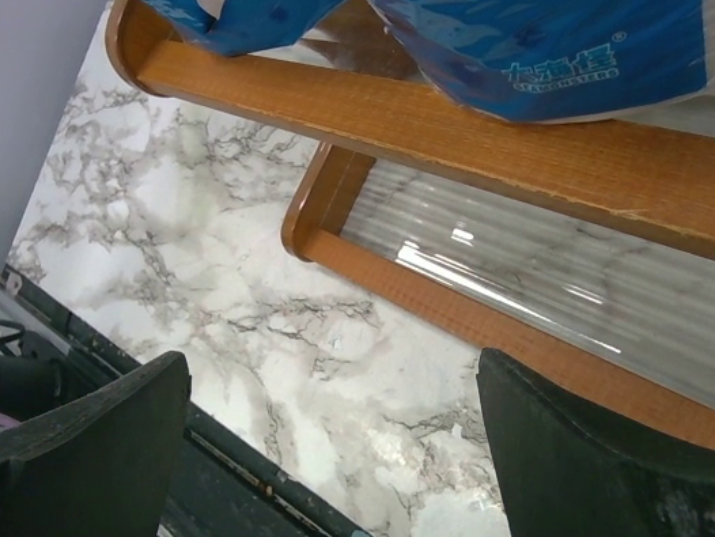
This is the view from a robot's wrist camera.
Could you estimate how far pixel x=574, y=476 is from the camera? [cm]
About 8.3 centimetres
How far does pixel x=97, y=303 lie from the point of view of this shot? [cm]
About 50.2 centimetres
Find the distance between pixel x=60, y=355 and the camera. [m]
About 0.511 metres
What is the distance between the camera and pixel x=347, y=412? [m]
About 0.313 metres
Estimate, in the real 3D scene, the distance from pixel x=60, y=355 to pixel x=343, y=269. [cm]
About 35.6 centimetres
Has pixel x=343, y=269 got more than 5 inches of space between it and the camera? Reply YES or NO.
YES
